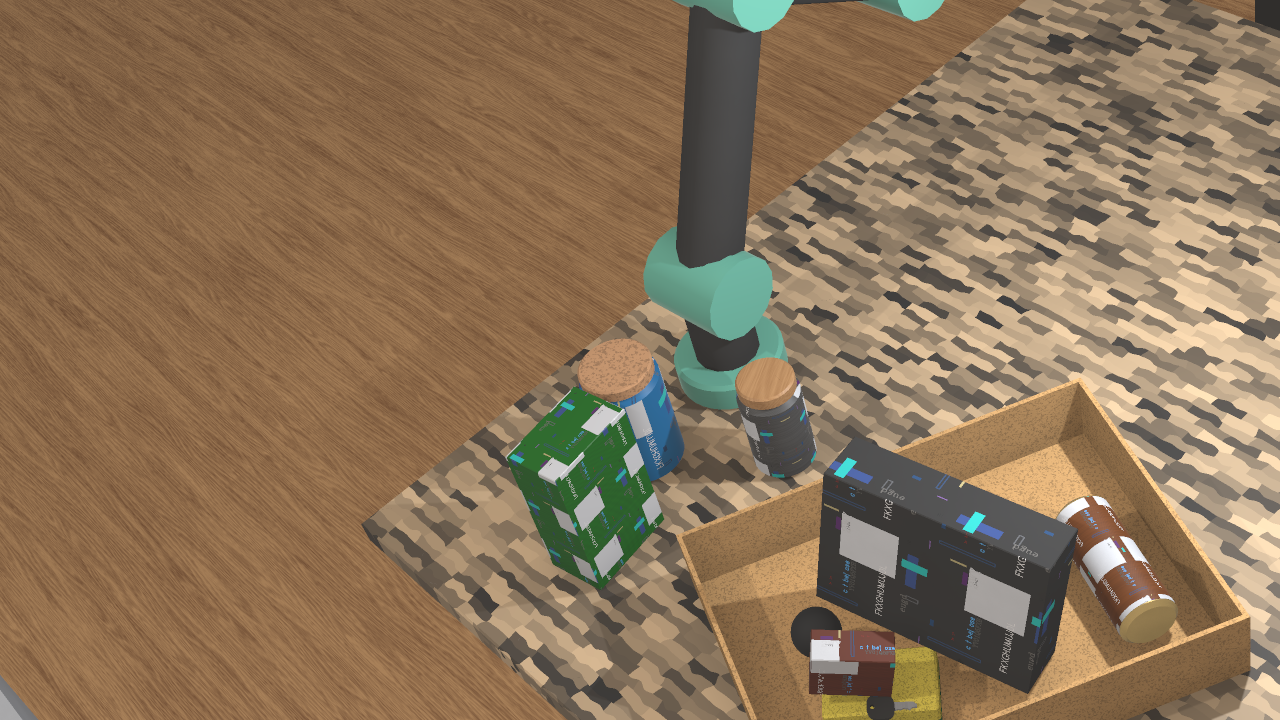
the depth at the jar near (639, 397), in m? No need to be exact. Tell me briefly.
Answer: It's about 1.7 metres away.
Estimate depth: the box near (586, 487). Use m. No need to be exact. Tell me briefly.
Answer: Its depth is about 1.6 metres.
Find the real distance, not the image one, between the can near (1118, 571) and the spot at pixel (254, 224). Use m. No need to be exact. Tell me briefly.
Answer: Roughly 2.3 metres in a straight line.
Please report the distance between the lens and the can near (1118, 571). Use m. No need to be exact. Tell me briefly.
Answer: That's 1.5 metres.
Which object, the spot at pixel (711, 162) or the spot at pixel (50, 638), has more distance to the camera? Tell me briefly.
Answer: That's the spot at pixel (50, 638).
